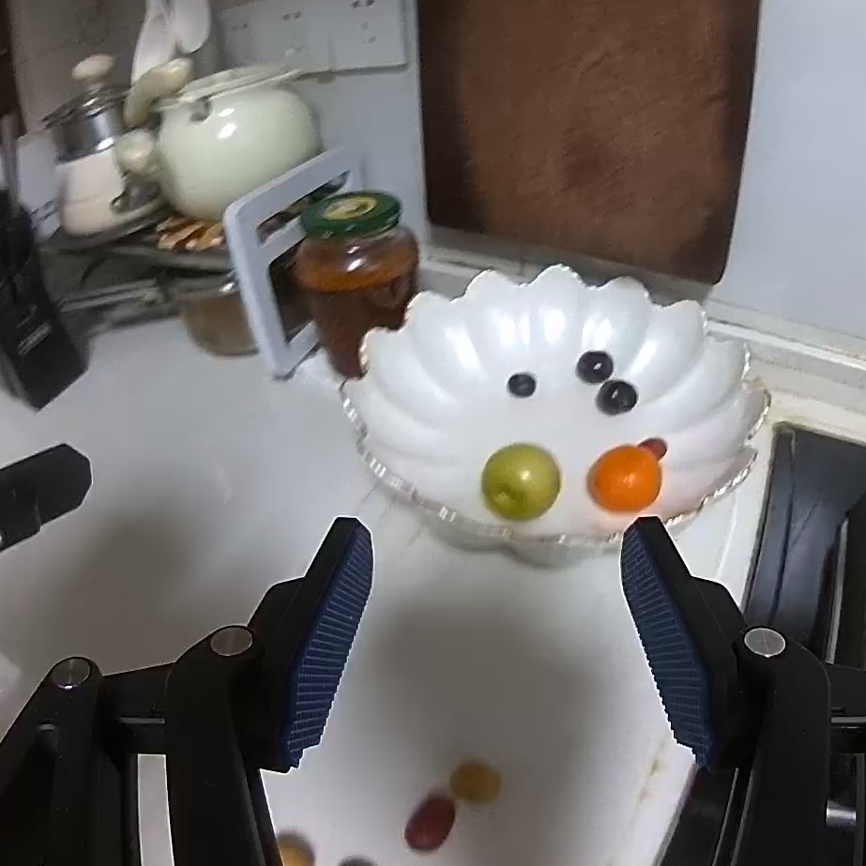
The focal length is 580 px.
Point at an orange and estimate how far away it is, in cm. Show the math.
Location: (626, 475)
Edge pixels: (588, 478), (661, 478)
Size in pixels = 661 - 588 = 73 px
Actual size ≈ 4.5 cm
Depth = focal length · actual size / size in pixels = 580 · 4.5 / 73 = 35.8 cm
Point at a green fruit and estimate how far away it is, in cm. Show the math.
Location: (522, 475)
Edge pixels: (481, 481), (560, 481)
Size in pixels = 560 - 481 = 79 px
Actual size ≈ 4.7 cm
Depth = focal length · actual size / size in pixels = 580 · 4.7 / 79 = 34.5 cm
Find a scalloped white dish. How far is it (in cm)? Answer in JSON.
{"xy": [433, 407], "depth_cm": 44.1}
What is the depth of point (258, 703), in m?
0.066
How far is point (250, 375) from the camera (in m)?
0.511
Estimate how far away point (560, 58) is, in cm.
37.9
